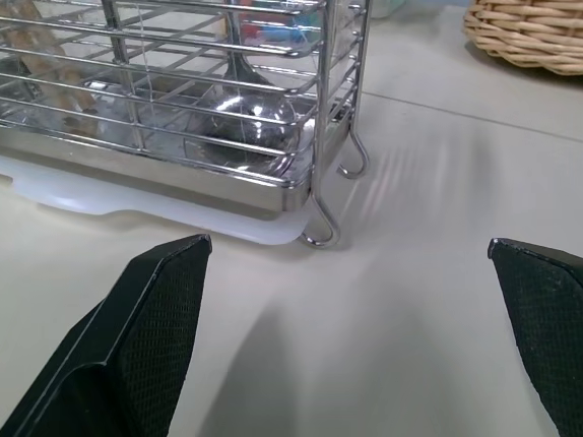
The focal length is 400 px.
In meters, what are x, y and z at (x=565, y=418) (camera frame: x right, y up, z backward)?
(0.050, -0.036, -0.071)

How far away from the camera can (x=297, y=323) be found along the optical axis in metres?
0.12

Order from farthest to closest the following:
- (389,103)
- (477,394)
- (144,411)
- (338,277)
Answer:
(389,103), (338,277), (477,394), (144,411)

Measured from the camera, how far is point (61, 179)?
0.544 ft

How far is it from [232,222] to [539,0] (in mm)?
280

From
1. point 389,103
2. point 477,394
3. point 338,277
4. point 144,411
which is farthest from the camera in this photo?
point 389,103

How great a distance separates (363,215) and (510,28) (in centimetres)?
23.2

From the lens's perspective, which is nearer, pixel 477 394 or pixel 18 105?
pixel 477 394

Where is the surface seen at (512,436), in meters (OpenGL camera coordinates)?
(0.052, -0.052, -0.093)

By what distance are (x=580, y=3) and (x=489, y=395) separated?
29.4 cm

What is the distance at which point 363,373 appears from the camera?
0.11m

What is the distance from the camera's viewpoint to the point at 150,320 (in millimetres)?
67

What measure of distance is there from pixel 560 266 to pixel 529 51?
0.28 m

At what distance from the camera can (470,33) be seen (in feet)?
1.08

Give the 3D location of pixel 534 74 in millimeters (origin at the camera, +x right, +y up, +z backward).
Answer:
(198, 117, -324)

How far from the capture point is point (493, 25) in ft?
1.00

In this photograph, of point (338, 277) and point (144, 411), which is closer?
point (144, 411)

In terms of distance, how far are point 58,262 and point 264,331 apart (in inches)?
3.17

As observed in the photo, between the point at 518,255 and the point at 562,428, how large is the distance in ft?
0.12

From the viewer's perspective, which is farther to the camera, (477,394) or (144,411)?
(477,394)

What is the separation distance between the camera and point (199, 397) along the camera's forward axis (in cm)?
10.1

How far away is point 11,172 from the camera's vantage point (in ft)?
0.57

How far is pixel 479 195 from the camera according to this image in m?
0.18
